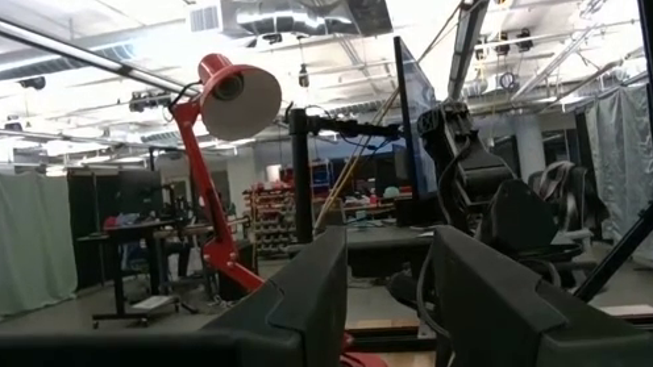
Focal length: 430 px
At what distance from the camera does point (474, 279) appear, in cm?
7.8cm

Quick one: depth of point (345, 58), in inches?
177.6in

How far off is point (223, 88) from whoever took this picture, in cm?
64.2cm

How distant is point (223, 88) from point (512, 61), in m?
4.574m

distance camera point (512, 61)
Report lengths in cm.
447.8cm

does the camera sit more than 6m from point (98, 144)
Nope

